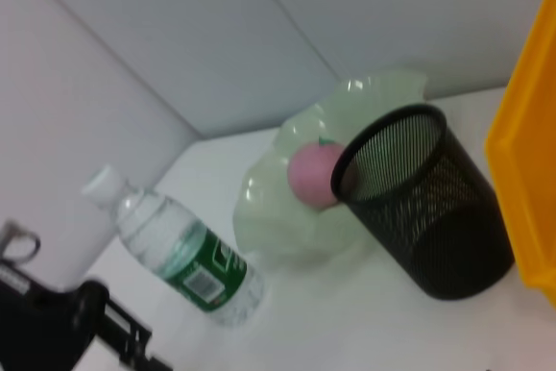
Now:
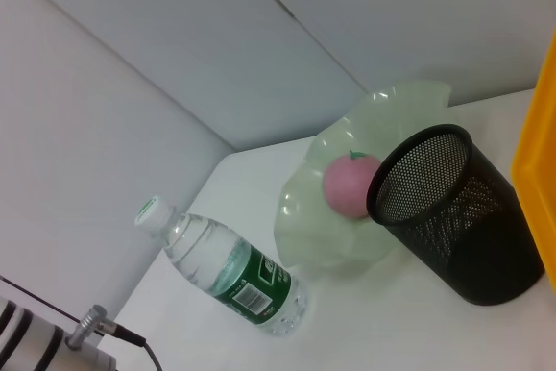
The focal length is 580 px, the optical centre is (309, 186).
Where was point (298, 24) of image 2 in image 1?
[274, 3]
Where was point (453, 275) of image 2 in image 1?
[417, 265]
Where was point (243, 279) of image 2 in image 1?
[195, 262]
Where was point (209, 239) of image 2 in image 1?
[162, 217]
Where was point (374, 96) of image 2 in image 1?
[349, 85]
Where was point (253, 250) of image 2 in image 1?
[208, 232]
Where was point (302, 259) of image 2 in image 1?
[261, 246]
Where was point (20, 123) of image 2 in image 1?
out of view
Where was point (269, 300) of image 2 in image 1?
[221, 287]
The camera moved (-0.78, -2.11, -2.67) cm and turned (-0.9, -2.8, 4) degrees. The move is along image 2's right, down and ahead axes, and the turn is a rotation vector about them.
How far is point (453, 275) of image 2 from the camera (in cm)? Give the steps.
In image 1: (417, 265)
Lens distortion: small
With the camera's turn undone = (417, 265) rotated by (0.9, 2.8, -4) degrees = (451, 248)
Disparity in y = 248 - 275 = -27 px
Pixels from centre = 248 - 186 = 62 px
Depth = (focal length · move down - pixels from centre · move ahead) / disparity = (580 · (-2.11) - 62 · (-2.67)) / (-27) = (-1223.8 - (-165.54)) / (-27) = -1058.26 / (-27) = 39.2 cm
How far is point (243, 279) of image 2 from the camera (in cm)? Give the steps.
In image 1: (195, 262)
Lens distortion: small
With the camera's turn undone = (195, 262) rotated by (0.9, 2.8, -4) degrees = (230, 259)
Disparity in y = 259 - 279 = -20 px
Pixels from centre = 259 - 186 = 73 px
Depth = (focal length · move down - pixels from centre · move ahead) / disparity = (580 · (-2.11) - 73 · (-2.67)) / (-20) = (-1223.8 - (-194.91)) / (-20) = -1028.89 / (-20) = 51.4 cm
